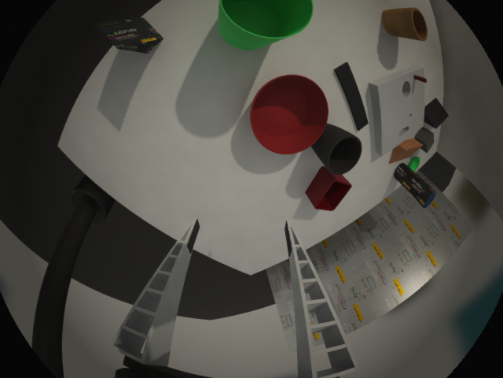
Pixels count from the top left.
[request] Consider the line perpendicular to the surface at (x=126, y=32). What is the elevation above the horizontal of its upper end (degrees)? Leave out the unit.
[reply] 20
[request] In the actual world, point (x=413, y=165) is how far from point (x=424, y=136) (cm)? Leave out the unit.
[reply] 13.2
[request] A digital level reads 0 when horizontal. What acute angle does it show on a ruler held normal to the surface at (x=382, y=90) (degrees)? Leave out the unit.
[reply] 88
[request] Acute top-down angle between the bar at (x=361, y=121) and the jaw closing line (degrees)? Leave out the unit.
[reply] 52
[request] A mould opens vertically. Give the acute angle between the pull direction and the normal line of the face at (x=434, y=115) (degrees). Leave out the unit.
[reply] 53
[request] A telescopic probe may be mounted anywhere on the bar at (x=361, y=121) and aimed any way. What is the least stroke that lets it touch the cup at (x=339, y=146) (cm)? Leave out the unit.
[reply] 4.2
